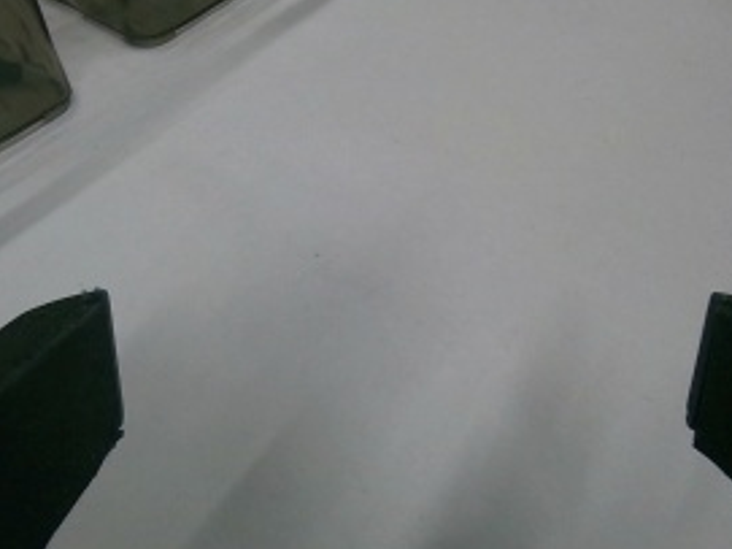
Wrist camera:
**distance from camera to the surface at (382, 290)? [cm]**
15.2

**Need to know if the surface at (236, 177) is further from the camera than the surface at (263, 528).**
Yes

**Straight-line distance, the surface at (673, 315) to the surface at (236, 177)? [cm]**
12.6

